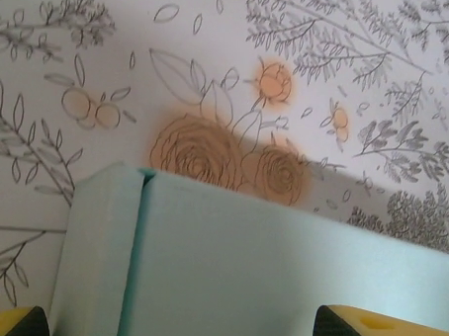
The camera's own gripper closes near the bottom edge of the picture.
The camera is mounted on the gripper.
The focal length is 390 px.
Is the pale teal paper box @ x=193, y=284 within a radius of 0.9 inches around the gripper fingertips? yep
